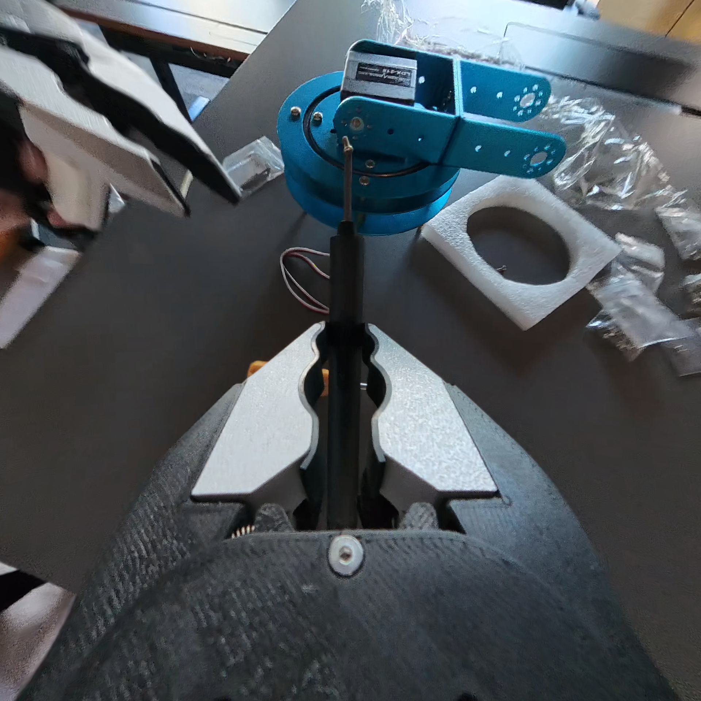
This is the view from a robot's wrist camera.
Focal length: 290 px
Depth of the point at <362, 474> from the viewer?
18.2 centimeters
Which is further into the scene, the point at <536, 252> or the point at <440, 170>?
the point at <536, 252>
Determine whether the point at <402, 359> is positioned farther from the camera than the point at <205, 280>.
no
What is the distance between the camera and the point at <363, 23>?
37.1 centimeters
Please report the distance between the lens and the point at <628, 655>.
4.3 centimeters
